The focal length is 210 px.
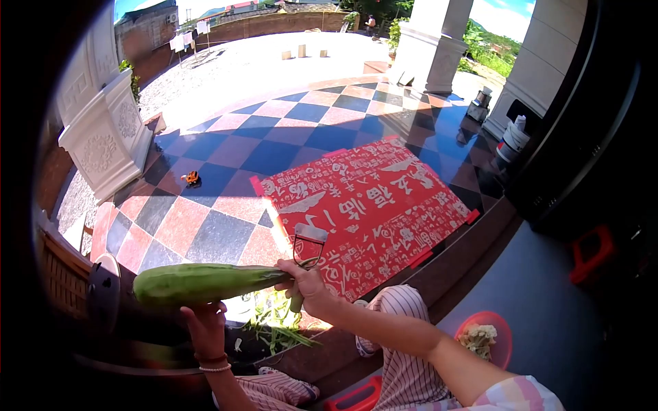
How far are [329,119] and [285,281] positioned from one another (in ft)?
4.912

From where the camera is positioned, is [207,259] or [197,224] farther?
[197,224]

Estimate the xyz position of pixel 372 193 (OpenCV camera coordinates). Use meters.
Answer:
(0.093, -0.078, 1.147)

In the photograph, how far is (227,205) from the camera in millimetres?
964

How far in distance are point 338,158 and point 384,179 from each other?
0.311 metres

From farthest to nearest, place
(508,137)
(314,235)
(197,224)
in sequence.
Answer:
(508,137), (197,224), (314,235)

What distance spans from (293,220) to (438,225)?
0.759 m

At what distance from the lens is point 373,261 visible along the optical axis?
2.983 ft

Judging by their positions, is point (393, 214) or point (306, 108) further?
point (306, 108)

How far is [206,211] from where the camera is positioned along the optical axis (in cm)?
91.0

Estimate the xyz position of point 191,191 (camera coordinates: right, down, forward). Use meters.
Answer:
(-0.980, -0.096, 0.983)

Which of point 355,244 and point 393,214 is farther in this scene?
point 393,214

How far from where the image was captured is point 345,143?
1398 mm

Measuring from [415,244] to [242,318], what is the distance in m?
0.845

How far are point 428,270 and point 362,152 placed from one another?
851 millimetres

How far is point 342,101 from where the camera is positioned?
6.069 ft

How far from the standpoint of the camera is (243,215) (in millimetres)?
946

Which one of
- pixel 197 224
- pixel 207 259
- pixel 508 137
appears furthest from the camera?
pixel 508 137

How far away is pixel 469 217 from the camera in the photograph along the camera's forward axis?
1173mm

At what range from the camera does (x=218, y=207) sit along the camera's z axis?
0.943 metres

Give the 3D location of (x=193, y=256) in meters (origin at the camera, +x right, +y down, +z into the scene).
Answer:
(-0.758, 0.228, 0.751)

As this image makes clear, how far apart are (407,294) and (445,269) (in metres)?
0.623

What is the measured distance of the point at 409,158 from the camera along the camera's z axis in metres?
1.421
